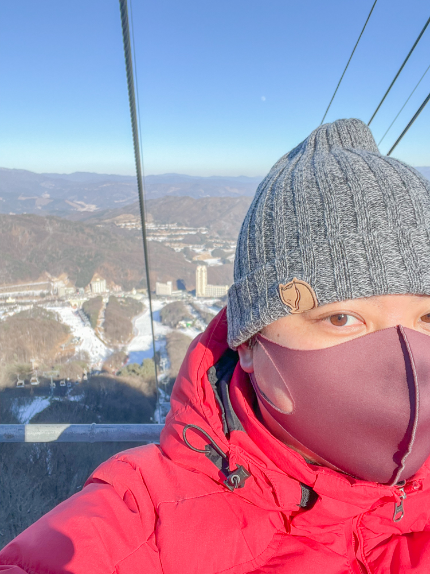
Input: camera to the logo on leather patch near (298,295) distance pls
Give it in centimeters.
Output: 47.9 cm
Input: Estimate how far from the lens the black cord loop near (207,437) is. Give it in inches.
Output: 20.6 in
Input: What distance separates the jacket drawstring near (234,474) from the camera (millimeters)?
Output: 491 mm
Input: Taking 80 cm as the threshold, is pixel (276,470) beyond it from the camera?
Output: nope
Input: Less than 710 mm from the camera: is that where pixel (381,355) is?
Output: yep
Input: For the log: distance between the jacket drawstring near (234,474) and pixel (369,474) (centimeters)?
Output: 13.1 cm
